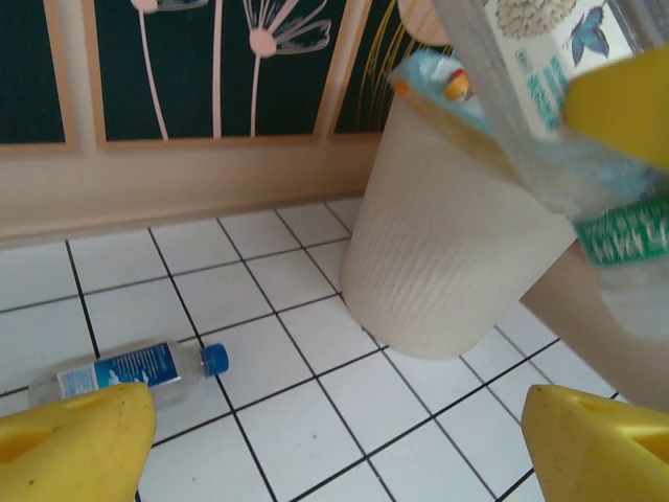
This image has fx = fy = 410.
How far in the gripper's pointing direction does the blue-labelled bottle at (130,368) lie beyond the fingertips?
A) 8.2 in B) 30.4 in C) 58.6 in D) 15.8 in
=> A)
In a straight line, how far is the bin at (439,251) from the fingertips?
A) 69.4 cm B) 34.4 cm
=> B)
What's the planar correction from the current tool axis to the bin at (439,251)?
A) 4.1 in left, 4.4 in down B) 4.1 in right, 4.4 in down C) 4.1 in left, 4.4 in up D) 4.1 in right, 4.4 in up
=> B)
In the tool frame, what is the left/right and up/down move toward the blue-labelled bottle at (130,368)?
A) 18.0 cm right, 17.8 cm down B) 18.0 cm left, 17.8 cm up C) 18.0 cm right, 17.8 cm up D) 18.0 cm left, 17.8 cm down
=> D)
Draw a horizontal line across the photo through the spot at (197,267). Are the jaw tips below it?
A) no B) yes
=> B)
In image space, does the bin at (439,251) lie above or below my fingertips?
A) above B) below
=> A)
